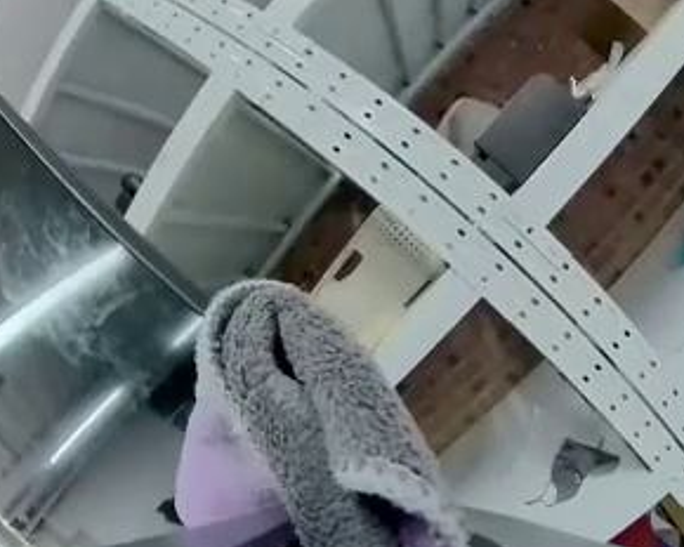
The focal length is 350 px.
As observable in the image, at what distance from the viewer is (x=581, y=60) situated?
0.960m

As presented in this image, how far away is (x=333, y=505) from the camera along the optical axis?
68 mm

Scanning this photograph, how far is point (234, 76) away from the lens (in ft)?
1.599

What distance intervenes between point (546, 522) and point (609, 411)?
286 millimetres

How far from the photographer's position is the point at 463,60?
1.064m

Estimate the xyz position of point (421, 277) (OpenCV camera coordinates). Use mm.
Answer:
(141, 5, 622)

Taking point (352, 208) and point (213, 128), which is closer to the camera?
point (213, 128)

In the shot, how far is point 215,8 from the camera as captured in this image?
501 millimetres

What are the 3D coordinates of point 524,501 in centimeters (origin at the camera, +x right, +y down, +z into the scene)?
(36.7, 45.3, 56.8)

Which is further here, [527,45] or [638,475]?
[527,45]

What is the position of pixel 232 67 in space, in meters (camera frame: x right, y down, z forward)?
(-0.162, -0.305, 0.488)

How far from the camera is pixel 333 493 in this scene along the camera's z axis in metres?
0.068

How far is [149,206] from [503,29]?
1.202 m

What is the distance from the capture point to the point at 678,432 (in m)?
0.358

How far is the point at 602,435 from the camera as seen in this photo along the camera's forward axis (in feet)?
1.724

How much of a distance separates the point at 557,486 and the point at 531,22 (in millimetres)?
1370

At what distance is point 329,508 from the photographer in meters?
0.068

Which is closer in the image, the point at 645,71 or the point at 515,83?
the point at 645,71

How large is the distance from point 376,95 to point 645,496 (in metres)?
0.712

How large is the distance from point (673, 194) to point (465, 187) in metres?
1.029

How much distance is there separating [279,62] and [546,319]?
1.649 feet
